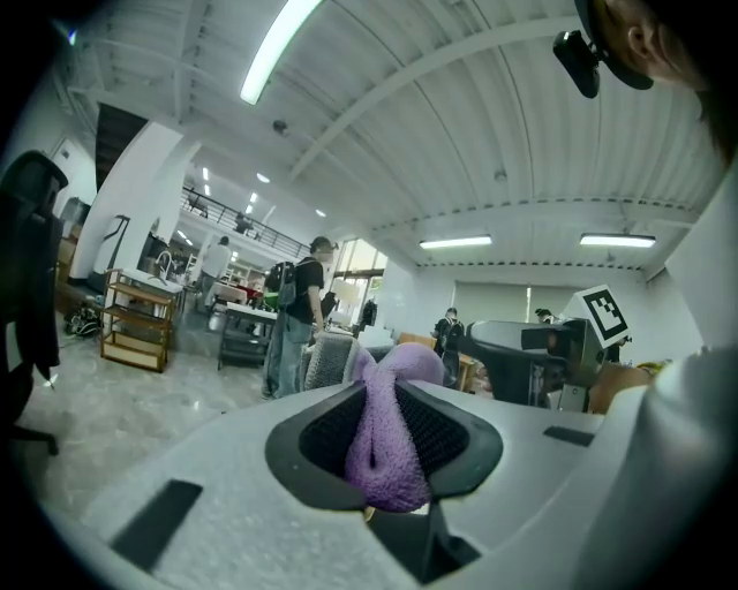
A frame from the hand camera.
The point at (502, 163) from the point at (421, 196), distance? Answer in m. 1.22 meters
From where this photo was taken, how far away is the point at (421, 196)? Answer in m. 2.38 meters
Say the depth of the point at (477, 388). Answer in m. 3.16 meters
